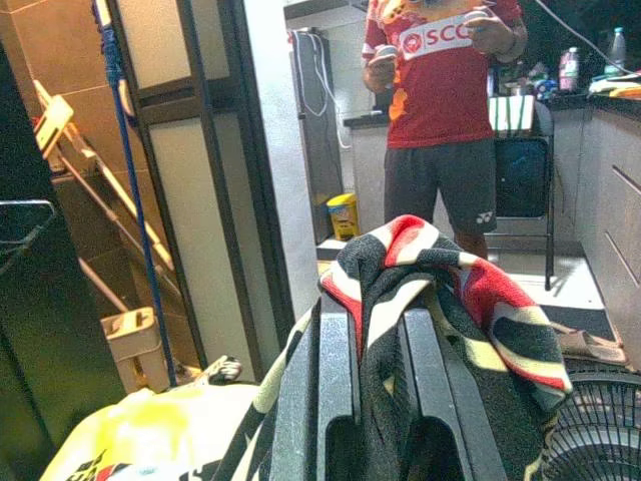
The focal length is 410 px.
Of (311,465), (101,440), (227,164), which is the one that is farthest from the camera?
(227,164)

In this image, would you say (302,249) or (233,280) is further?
(302,249)

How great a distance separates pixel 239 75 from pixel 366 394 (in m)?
1.047

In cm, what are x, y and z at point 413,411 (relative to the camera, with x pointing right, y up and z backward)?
(1.6, -3.0, -7.0)

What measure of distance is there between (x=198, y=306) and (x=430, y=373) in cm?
121.3

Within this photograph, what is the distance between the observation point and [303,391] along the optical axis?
0.071 meters

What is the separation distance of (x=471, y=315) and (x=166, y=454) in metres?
0.357

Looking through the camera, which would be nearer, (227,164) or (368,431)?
(368,431)

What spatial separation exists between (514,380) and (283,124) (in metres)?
1.152

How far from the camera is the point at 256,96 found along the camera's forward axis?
3.459 feet

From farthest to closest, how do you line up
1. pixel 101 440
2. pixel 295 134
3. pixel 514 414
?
pixel 295 134 > pixel 101 440 > pixel 514 414

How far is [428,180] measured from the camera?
1.295 m

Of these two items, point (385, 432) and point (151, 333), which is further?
point (151, 333)

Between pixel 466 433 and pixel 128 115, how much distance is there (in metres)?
1.411

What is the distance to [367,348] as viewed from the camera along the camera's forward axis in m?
0.083

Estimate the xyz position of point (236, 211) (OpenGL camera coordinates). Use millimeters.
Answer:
(-212, 61, -1045)

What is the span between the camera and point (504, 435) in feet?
0.261

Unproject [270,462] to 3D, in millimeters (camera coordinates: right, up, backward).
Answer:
(-8, -35, -64)

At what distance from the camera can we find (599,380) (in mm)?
430

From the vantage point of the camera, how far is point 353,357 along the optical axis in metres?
0.076

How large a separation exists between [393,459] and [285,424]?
0.022 metres

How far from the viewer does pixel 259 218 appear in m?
1.124

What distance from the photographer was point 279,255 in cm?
117.4
